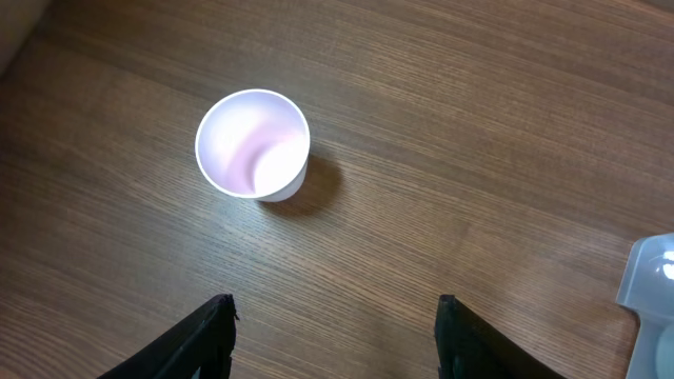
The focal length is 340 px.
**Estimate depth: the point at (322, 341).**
28.3 cm

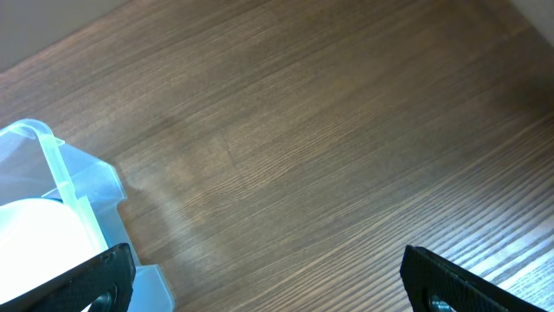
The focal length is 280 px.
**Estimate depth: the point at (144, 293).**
32.5 cm

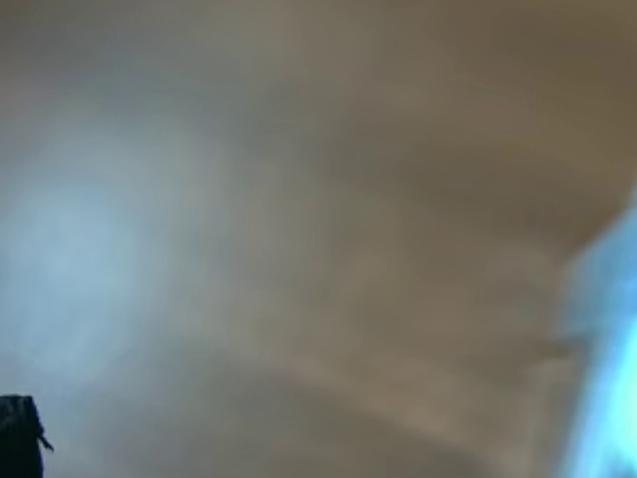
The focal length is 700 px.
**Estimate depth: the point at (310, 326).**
41.7 cm

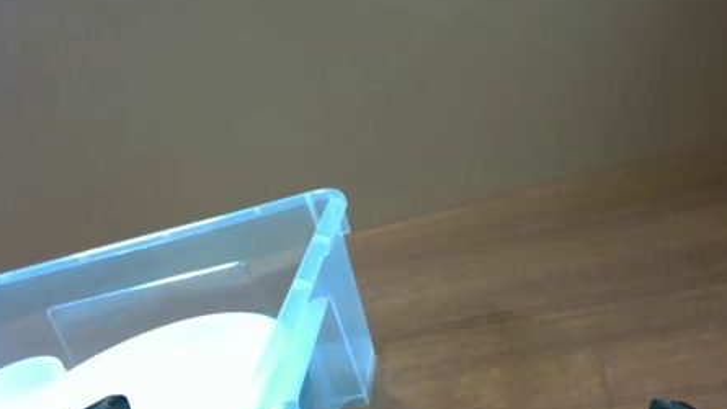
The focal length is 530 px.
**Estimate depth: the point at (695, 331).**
32.5 cm

